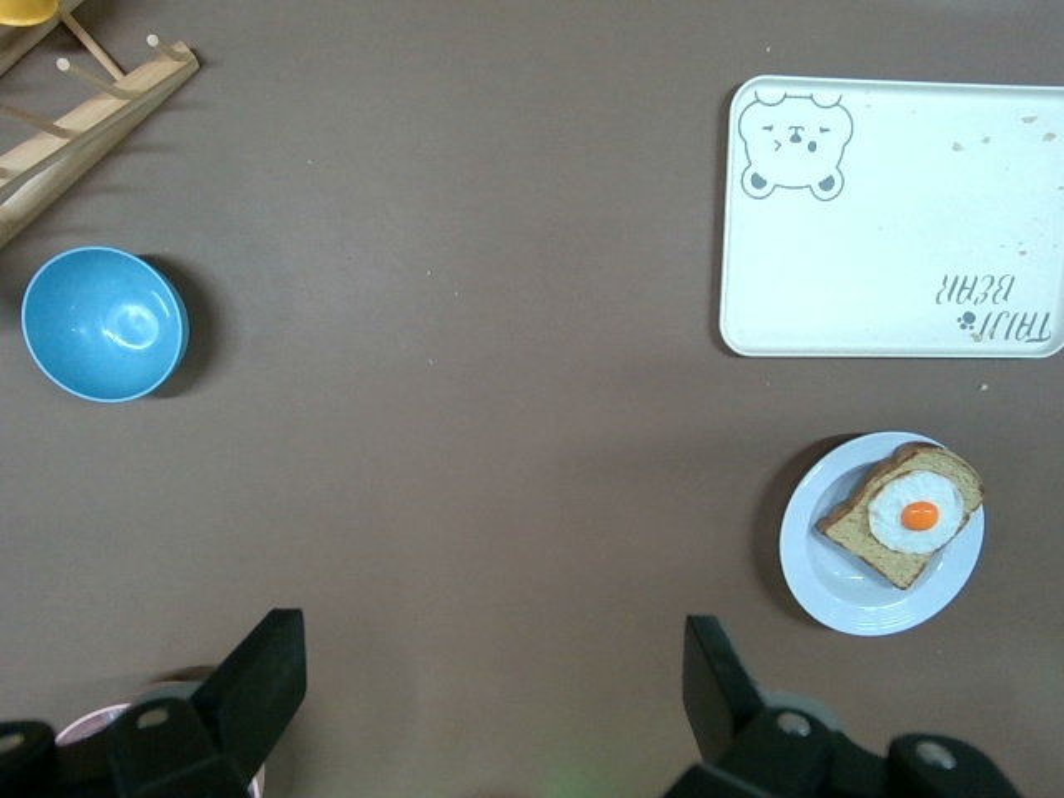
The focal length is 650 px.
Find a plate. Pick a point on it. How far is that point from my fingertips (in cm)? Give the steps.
Where the fingertips would meet: at (496, 650), depth ~ 16.4 cm
Plate: at (895, 206), depth ~ 64.2 cm
Ahead = object depth - fingertip depth = 64.2 - 16.4 = 47.8 cm
Right of the fingertips ~ 37.0 cm
Down from the fingertips ~ -26.3 cm
Total distance = sqrt(ahead**2 + right**2 + down**2) = sqrt(47.8**2 + 37.0**2 + (-26.3)**2) = 65.9 cm
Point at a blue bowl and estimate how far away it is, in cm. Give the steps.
Position in the image: (105, 323)
Opposite edges: (49, 377), (155, 271)
Apparent span = sqrt((155 - 49)**2 + (377 - 271)**2) = 150 px
Real span ~ 13.2 cm
Distance = focal length * real span / apparent span = 650 * 13.2 / 150 = 57.2 cm
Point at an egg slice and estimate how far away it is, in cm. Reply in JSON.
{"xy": [918, 511], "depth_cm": 61.2}
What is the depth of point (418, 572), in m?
0.663
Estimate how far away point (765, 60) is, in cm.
61.5
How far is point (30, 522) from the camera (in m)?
0.627
